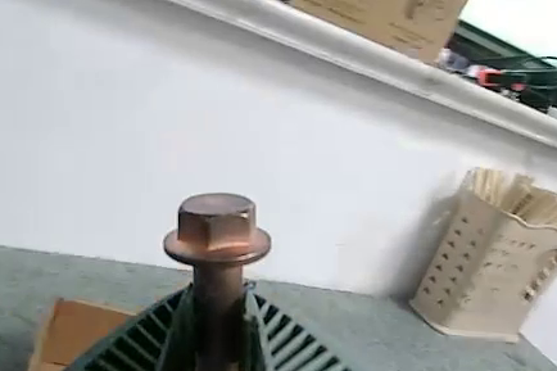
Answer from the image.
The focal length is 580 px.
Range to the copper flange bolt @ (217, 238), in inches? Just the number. 4.6
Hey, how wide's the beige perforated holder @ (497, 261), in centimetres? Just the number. 14.1
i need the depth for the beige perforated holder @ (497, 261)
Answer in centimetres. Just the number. 63.4
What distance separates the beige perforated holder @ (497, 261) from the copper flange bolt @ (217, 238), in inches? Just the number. 23.3
